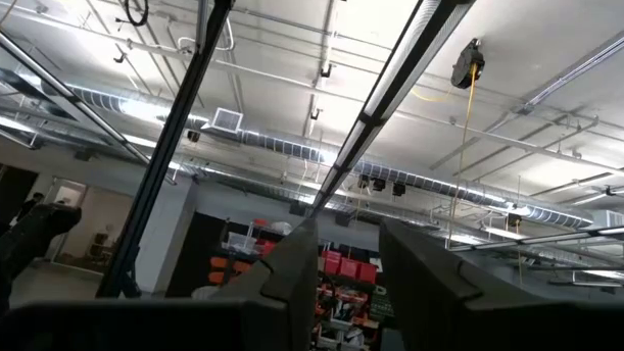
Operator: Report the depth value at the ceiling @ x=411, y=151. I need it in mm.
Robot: Estimated at 3528 millimeters.
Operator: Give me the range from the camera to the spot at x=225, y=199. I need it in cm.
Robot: It's roughly 490.5 centimeters from the lens.
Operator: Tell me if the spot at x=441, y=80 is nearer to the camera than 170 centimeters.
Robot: no
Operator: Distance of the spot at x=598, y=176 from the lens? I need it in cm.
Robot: The camera is 317.8 centimeters from the spot at x=598, y=176.
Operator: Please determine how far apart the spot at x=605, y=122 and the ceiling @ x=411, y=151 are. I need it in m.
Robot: Around 1.589 meters.
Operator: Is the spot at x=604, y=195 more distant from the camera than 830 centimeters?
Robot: no
